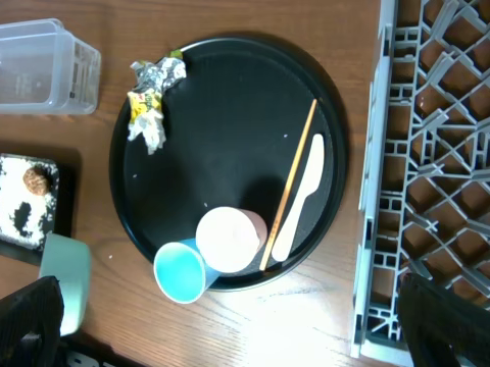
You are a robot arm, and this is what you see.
> Would a 75 centimeters advance of the TCP along its approach vector fall short of the round black tray seen at [236, 107]?
No.
> Tell me if the blue cup seen at [186, 276] is further right than the fingers.
No.
> How far is the round black tray seen at [236, 107] displaced sideways from the gripper fingers (cm)?
0.7 centimeters to the right.
> The blue cup seen at [186, 276]: how far in front of the fingers, along the direction the hand points (cm)?
Around 26.4 centimeters.
